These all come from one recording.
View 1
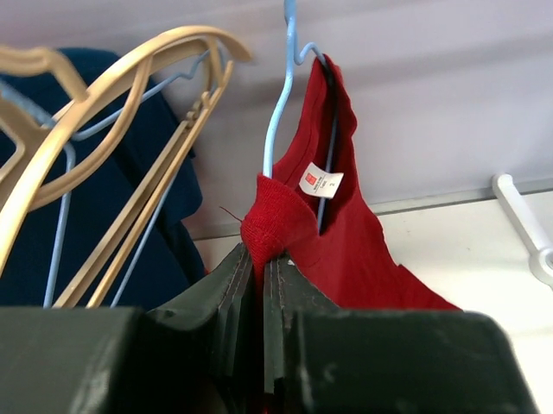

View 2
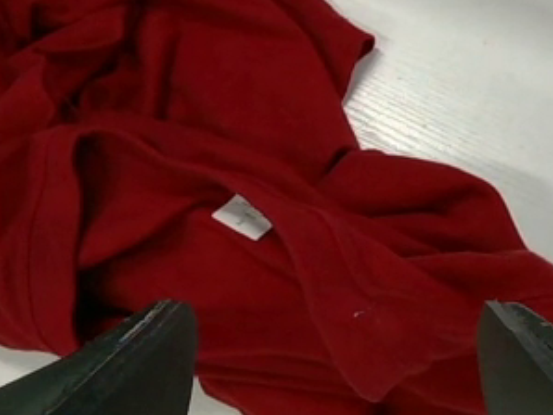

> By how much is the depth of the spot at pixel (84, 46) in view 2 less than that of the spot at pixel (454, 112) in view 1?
11.7 centimetres
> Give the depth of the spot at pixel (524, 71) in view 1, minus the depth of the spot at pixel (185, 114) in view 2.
6.7 centimetres
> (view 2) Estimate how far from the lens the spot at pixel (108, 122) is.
approximately 33.8 centimetres
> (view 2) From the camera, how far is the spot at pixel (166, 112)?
approximately 38.4 centimetres
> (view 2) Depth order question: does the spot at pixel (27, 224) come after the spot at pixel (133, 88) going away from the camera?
no
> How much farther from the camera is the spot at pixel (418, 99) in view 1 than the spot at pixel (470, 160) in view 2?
11.7 centimetres
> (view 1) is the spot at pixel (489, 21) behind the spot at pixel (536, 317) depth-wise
no
